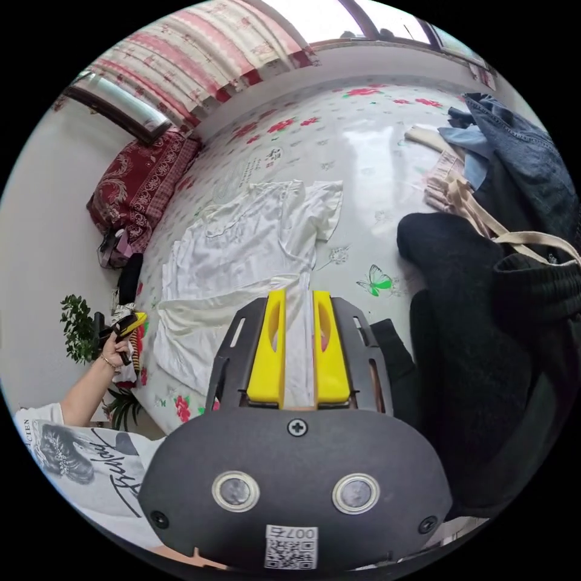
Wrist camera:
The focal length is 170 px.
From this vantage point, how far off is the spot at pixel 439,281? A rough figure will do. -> Looks like 152 millimetres.
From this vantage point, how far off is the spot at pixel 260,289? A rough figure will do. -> Looks like 358 millimetres.
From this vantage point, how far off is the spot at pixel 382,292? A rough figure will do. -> Looks like 253 millimetres.
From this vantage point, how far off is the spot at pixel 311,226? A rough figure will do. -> Looks like 352 millimetres.
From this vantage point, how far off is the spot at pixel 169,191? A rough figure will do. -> Looks like 976 millimetres.
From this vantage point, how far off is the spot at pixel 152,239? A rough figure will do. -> Looks like 892 millimetres.
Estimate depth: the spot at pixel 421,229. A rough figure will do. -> Maybe 193 millimetres.
